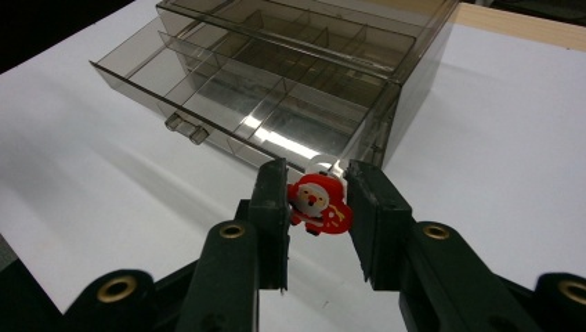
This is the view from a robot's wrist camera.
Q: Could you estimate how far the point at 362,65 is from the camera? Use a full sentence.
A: The depth of the point at 362,65 is 19.6 centimetres.
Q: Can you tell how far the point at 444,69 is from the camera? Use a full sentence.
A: In this image, the depth of the point at 444,69 is roughly 33.7 centimetres.
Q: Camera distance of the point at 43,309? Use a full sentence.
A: The range from the camera to the point at 43,309 is 22.8 centimetres.
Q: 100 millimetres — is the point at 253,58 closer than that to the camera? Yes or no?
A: No.
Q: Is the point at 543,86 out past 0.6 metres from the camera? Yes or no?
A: No.
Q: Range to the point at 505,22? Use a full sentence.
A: The point at 505,22 is at a depth of 40.1 centimetres.
